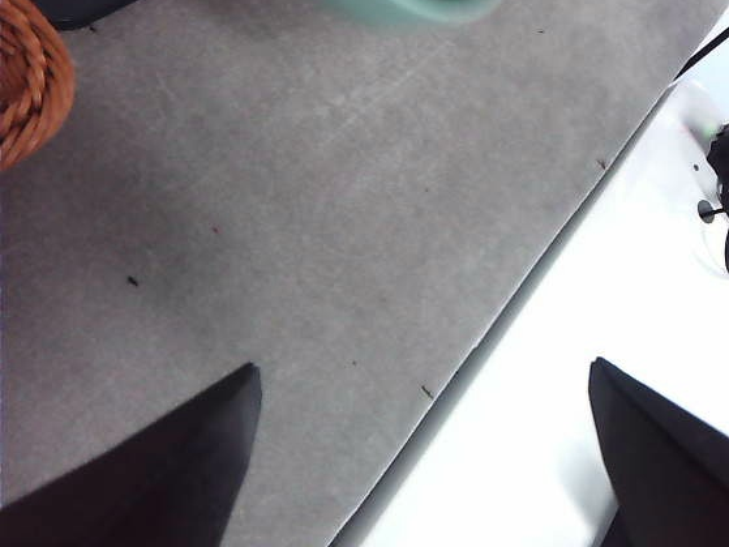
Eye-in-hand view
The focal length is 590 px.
Is the pale green bowl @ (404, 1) within 50 mm of the gripper's line of approach? Return a boolean. -> False
State the gripper-frame displacement from the fingertips to the wicker basket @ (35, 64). (in mm) Digits only. Positive means right and down and forward. -> [-140, -54, +113]
Is the pale green bowl beyond where the jaws end up after a 100 mm advance along their pointing direction? Return a boolean. -> True
